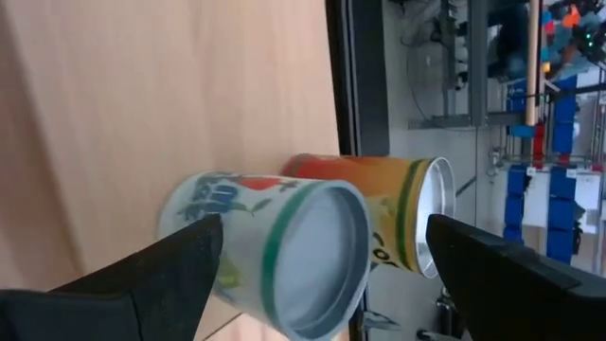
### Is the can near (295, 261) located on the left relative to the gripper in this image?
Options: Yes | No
Yes

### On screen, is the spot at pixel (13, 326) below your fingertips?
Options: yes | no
yes

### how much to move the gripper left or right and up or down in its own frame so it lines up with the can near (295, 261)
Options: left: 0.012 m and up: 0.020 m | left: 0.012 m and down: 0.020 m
left: 0.012 m and down: 0.020 m

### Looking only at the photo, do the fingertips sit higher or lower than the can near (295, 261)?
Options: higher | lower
higher

